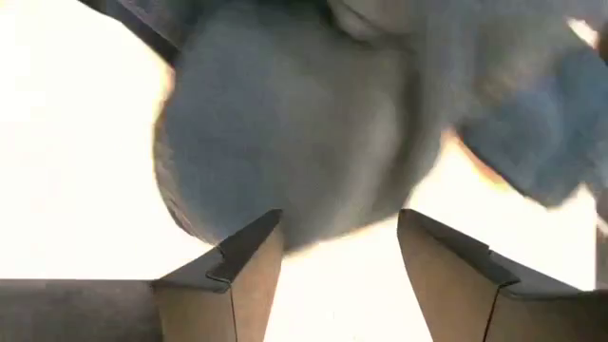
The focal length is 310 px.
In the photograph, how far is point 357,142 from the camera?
154mm

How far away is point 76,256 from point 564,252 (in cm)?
36.9

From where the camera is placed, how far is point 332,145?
0.153 metres

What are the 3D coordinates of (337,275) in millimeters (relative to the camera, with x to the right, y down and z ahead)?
(23, 76, 230)

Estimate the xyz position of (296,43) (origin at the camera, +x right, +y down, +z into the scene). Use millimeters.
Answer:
(-5, -66, 154)

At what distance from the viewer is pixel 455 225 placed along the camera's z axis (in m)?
0.238

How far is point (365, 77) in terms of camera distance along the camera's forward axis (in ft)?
0.500

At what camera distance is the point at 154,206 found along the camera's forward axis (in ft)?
0.711

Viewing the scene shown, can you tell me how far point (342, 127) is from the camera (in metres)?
0.153

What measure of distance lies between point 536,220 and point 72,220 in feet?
1.146

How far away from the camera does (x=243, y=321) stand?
2.52 inches

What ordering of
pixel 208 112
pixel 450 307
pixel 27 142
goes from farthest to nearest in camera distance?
1. pixel 27 142
2. pixel 208 112
3. pixel 450 307

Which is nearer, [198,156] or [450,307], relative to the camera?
[450,307]

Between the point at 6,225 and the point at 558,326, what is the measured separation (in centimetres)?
29.0

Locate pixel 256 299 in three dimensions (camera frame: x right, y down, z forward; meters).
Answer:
(-0.012, 0.030, 0.073)

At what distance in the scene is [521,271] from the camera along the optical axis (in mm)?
63

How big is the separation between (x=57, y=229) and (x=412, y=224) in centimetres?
23.7

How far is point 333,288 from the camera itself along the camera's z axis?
229 millimetres

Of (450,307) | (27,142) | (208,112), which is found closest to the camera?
(450,307)

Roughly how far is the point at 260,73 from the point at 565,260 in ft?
0.909

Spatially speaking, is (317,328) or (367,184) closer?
(367,184)

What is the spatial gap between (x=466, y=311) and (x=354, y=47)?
12.7 cm

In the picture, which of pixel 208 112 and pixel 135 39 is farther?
pixel 135 39
